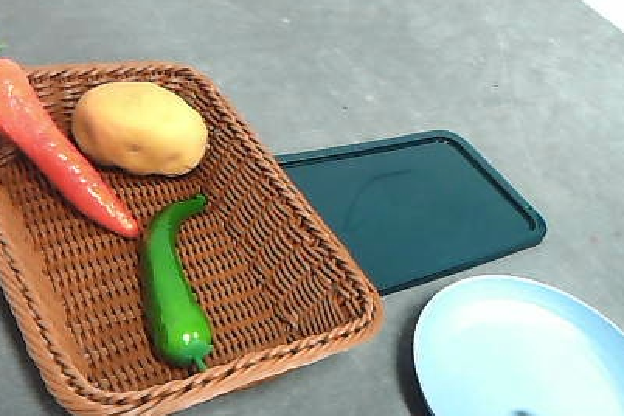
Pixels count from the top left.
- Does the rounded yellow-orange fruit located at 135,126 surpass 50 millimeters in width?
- Yes
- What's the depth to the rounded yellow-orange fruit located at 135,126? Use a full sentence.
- The rounded yellow-orange fruit located at 135,126 appears at a camera distance of 48.3 centimeters.
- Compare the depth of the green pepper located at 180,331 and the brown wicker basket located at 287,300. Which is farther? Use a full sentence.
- In terms of distance to the camera, between the green pepper located at 180,331 and the brown wicker basket located at 287,300 the larger belongs to the brown wicker basket.
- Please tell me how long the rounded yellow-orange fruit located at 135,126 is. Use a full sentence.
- From one end to the other, the rounded yellow-orange fruit located at 135,126 is roughly 9.0 centimeters.
